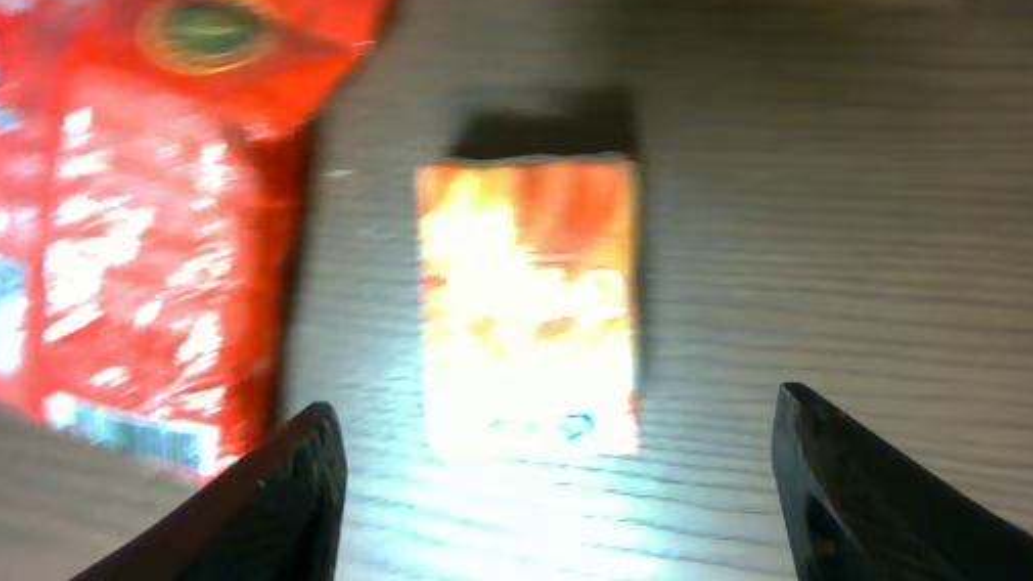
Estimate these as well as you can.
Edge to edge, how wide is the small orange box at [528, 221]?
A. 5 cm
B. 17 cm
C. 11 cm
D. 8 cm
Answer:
A
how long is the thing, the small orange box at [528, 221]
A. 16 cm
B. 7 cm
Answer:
B
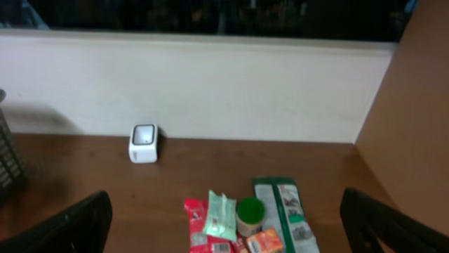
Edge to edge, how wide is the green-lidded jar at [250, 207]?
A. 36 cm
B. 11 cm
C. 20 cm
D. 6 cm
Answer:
D
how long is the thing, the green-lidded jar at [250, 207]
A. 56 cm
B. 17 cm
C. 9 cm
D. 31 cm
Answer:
C
